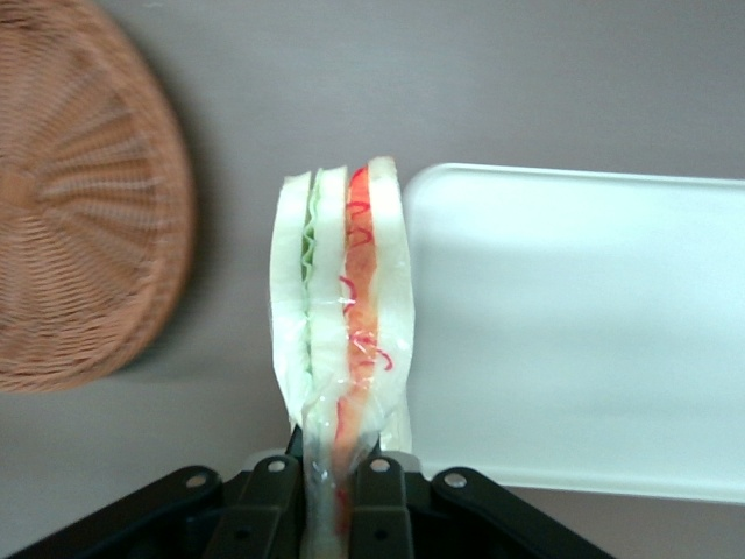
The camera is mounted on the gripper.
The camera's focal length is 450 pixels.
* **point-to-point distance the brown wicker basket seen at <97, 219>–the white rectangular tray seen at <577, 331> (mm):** 378
